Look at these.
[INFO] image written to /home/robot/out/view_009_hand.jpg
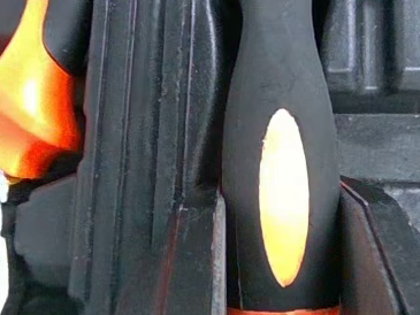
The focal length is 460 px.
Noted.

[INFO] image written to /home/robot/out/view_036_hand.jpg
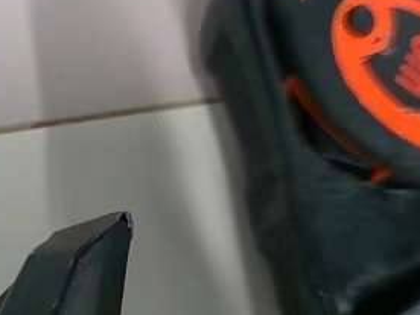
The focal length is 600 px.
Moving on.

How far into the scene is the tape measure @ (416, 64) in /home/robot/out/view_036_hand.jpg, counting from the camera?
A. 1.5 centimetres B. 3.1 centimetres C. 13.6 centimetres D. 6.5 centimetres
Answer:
C
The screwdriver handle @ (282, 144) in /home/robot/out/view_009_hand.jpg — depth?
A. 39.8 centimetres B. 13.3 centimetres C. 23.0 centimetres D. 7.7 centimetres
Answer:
D
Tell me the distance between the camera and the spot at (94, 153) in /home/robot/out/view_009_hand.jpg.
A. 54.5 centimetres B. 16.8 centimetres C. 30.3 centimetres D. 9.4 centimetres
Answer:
D
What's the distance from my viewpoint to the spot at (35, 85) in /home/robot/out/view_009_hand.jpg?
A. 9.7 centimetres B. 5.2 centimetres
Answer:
A
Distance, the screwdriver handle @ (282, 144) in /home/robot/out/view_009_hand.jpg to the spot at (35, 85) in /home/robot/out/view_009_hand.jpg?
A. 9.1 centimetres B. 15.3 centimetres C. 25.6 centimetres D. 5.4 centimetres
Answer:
D
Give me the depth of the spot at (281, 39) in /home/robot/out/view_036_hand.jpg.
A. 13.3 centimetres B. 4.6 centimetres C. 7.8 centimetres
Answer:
A
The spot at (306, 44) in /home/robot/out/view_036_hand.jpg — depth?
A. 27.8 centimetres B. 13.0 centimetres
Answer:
B
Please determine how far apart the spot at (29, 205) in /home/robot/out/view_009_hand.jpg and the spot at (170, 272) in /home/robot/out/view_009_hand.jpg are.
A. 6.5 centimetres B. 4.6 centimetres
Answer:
B
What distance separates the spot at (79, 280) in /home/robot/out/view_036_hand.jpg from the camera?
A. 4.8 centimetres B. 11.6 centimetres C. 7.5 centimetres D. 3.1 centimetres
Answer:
C
